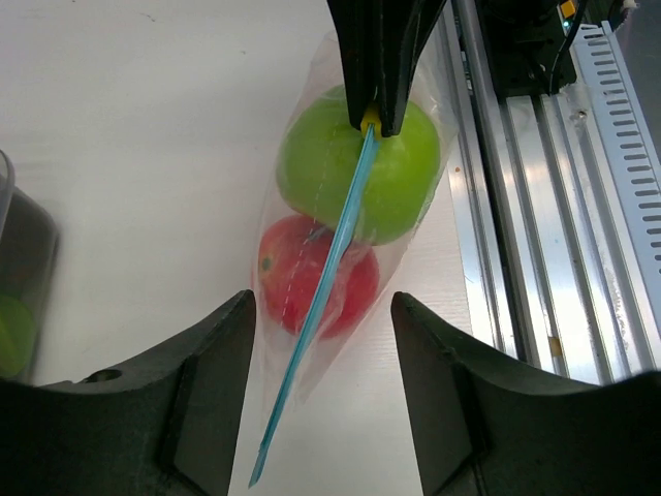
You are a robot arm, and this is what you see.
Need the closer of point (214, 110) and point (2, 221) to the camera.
That would be point (2, 221).
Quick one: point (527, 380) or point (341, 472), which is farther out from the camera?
Looks like point (341, 472).
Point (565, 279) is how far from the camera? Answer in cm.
Around 31.2 cm.
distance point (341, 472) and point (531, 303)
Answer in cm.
Estimated: 19.0 cm.
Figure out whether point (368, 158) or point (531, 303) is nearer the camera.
Point (368, 158) is closer.
